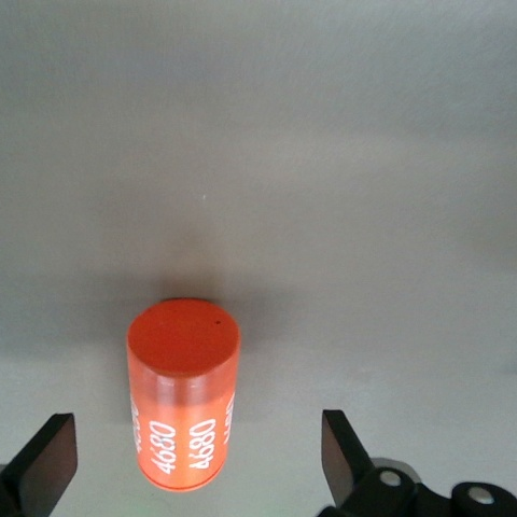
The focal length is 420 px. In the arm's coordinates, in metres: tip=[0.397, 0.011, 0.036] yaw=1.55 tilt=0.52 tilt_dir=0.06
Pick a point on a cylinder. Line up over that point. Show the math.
Cylinder: at (183, 393)
Going straight down, the gripper lands at: (201, 413)
Gap right in the picture ≈ -0.005 m
Gap up in the picture ≈ 0.013 m
Picture right, in the arm's axes = (cos(yaw), sin(yaw)) = (cos(1.55), sin(1.55)) = (0.021, 1.000)
Picture up, in the arm's axes = (-sin(yaw), cos(yaw)) = (-1.000, 0.021)
Move = gap right × picture right + gap up × picture up = -0.005 × (0.021, 1.000) + 0.013 × (-1.000, 0.021) = (-0.013, -0.005) m
Goal = tip + move = (0.397, 0.011) + (-0.013, -0.005) = (0.384, 0.006) m
Length of the move = √((-0.013)² + (-0.005)²) = 0.014 m
Lined up before the move (within 0.02 m)? 0.014 < 0.02, so yes
